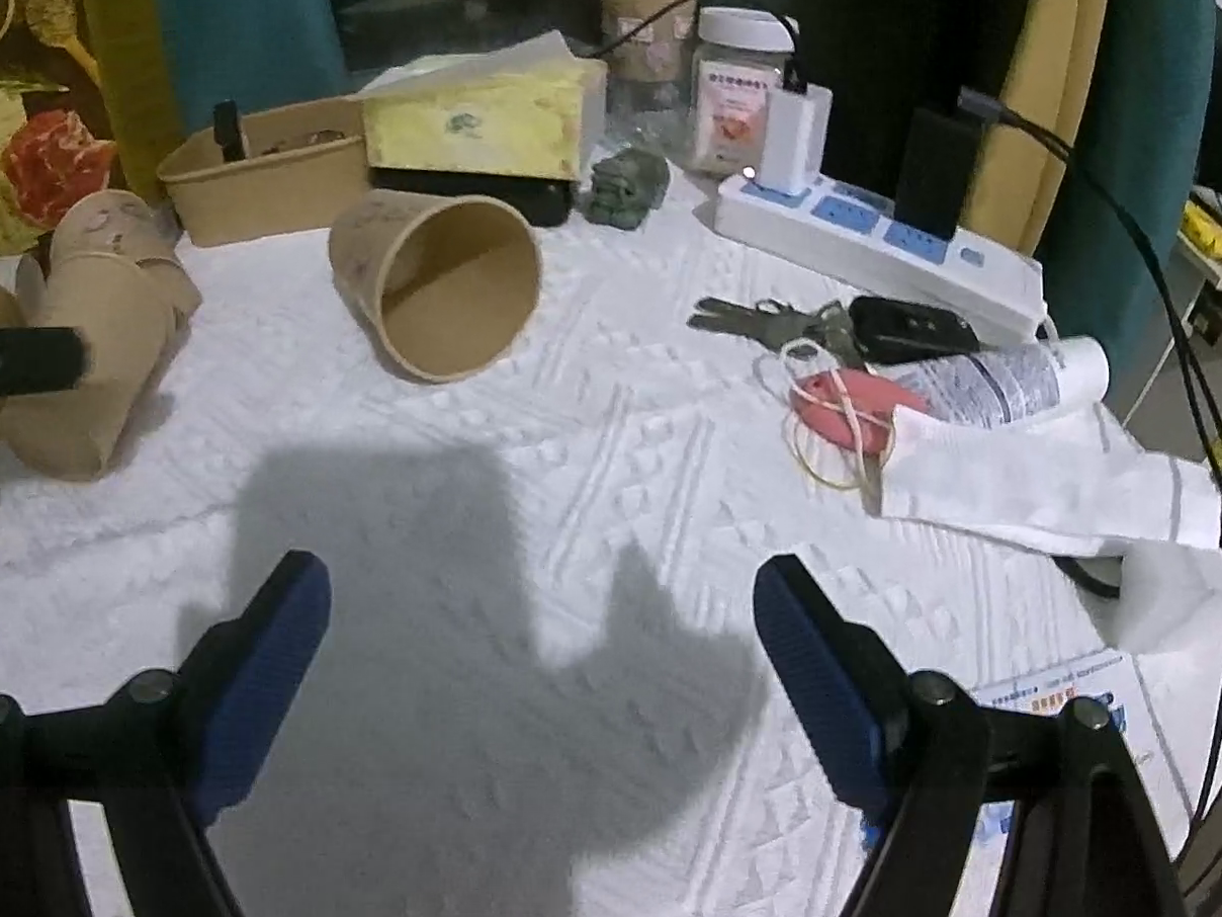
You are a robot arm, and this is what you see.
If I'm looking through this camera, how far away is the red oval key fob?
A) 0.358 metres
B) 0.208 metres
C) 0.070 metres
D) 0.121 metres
B
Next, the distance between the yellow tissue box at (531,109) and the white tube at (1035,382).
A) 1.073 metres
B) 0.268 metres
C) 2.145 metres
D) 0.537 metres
B
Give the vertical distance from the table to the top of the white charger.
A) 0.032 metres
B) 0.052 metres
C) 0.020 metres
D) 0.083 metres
D
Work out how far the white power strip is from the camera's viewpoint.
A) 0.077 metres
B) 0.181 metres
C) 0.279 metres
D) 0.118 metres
C
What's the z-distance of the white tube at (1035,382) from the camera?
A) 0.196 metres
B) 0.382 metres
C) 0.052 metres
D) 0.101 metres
A
